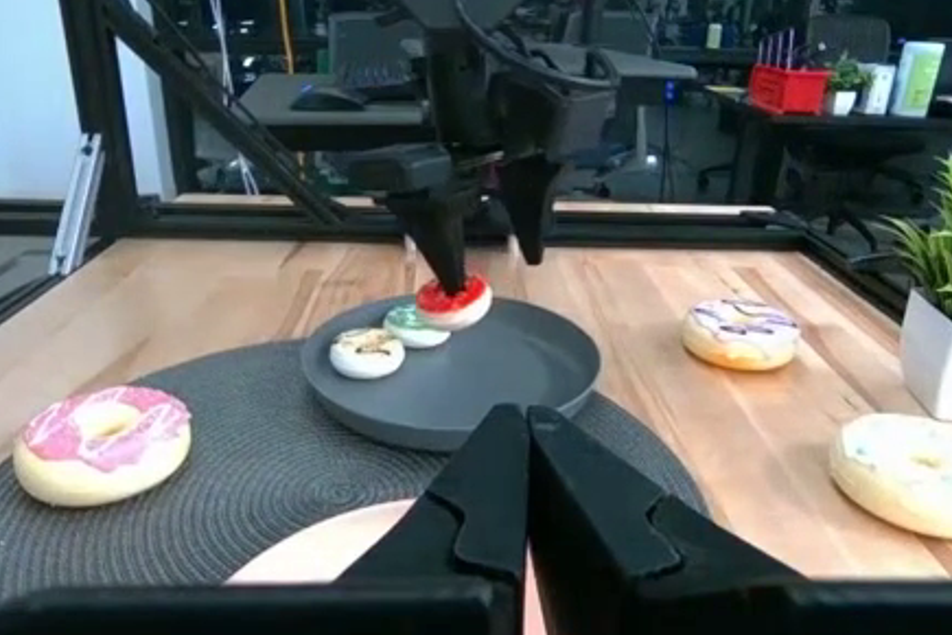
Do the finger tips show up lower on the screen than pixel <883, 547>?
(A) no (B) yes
(A)
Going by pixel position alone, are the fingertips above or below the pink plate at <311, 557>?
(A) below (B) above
(B)
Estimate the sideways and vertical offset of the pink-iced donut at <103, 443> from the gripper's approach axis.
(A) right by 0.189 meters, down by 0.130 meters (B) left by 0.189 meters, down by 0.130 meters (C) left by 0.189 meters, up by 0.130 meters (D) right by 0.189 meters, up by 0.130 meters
(B)
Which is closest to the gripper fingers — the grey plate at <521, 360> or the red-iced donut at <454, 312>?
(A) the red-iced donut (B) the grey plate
(A)
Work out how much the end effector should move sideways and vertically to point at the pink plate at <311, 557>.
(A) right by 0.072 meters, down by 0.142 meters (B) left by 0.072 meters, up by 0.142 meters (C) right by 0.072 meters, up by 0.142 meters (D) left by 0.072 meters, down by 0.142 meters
(D)
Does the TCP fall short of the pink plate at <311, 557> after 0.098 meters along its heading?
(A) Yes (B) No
(A)
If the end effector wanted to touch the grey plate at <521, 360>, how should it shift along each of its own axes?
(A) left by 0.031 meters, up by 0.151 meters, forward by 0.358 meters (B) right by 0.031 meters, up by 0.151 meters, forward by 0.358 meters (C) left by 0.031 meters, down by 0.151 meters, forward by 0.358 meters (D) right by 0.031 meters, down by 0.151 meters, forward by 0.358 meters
(D)
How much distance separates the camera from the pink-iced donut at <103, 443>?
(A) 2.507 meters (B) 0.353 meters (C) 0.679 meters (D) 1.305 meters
(B)
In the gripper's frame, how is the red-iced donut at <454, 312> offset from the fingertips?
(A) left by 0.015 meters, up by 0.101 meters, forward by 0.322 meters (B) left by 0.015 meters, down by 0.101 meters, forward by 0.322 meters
(B)
